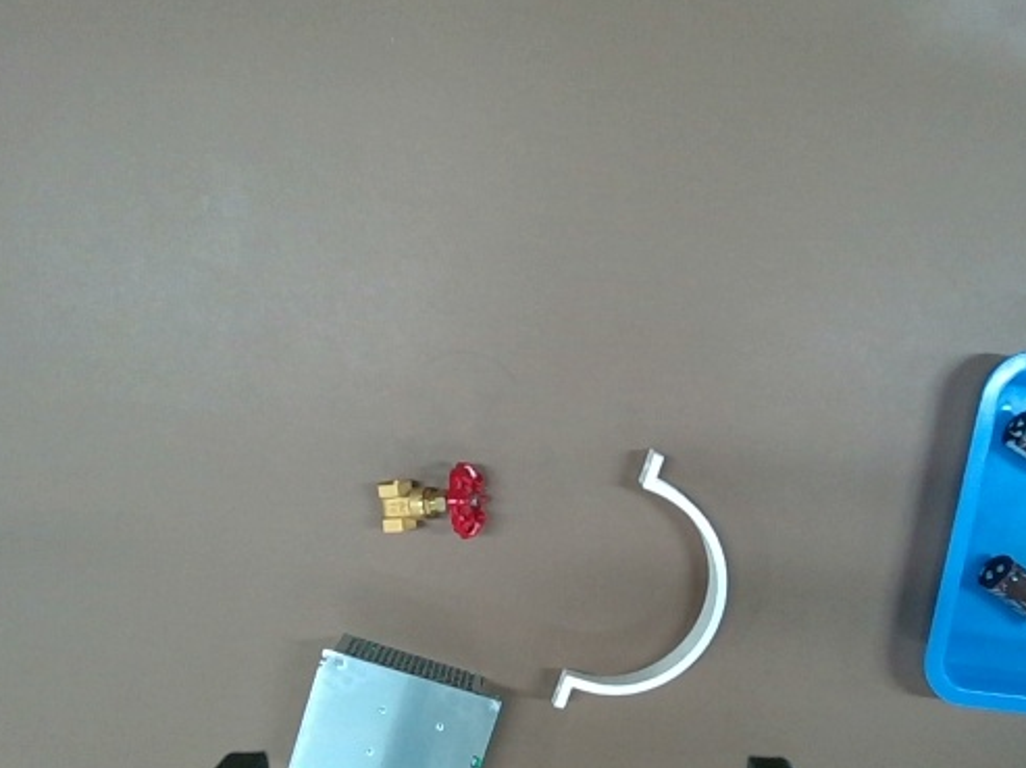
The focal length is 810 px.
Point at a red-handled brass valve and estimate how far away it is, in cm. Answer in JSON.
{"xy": [411, 502], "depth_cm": 55.8}
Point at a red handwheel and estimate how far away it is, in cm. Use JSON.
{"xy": [465, 498], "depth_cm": 54.0}
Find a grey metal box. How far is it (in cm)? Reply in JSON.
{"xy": [396, 725], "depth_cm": 56.7}
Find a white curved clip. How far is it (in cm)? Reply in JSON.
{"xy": [673, 664], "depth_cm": 58.9}
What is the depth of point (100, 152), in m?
0.534
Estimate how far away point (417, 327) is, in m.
0.564
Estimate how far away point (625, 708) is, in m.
0.614
